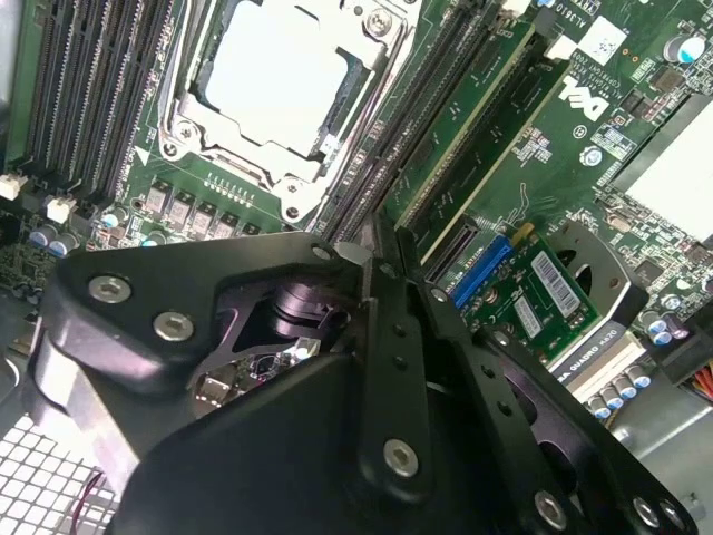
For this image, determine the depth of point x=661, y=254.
Roughly 0.196 m.
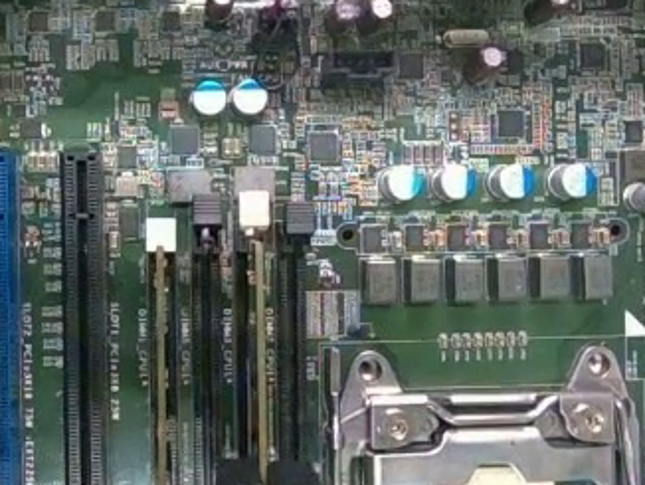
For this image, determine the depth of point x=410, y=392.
Roughly 0.194 m.
